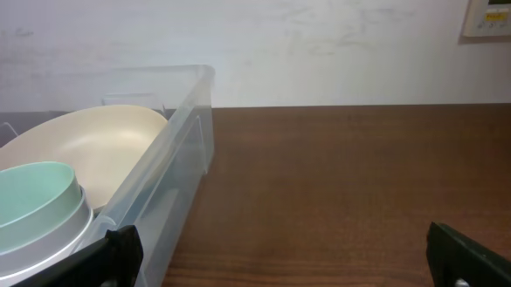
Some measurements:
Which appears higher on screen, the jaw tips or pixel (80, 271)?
In the shot, the jaw tips appear higher than pixel (80, 271).

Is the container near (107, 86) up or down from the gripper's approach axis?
Move the gripper down.

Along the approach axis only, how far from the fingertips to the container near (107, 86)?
0.35 m from the fingertips.

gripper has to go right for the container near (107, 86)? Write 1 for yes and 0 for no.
0

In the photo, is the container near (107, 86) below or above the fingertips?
In the photo, the container near (107, 86) is above the fingertips.

